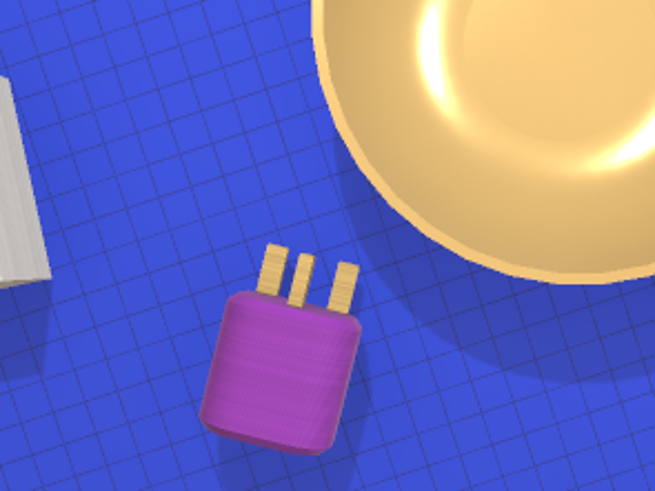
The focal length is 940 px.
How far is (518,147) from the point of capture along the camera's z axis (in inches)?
11.23

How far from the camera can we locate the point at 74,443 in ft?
0.984

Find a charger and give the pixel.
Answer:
(283,361)

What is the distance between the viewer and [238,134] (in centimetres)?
29.7

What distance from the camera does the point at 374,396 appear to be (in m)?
0.292

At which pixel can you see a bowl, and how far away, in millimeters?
(582, 12), 284 millimeters

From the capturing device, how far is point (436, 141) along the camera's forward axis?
28.1cm

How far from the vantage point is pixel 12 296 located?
302 mm

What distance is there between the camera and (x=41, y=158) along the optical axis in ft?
0.990

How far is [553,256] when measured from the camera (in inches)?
10.18
